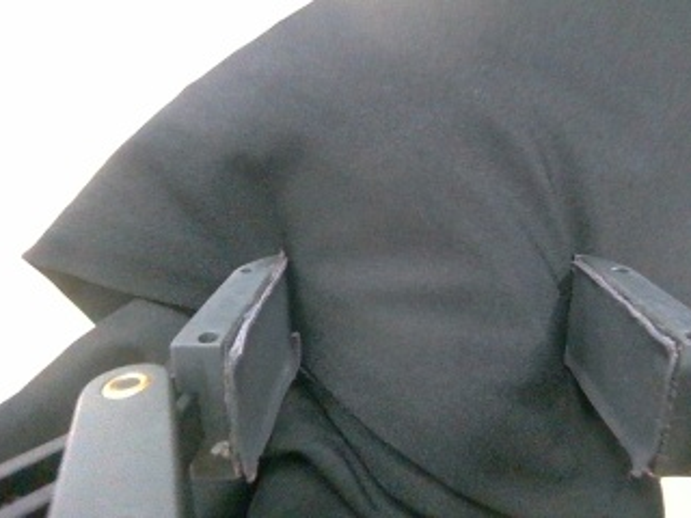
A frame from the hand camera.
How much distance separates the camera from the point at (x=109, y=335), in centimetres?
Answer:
10.2
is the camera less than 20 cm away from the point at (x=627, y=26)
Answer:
Yep
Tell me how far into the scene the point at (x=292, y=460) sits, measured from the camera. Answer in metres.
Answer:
0.097
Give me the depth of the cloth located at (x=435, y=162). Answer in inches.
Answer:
3.9
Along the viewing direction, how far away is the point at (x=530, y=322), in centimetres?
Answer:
9.5
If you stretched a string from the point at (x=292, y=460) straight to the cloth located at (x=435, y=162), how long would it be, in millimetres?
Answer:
69
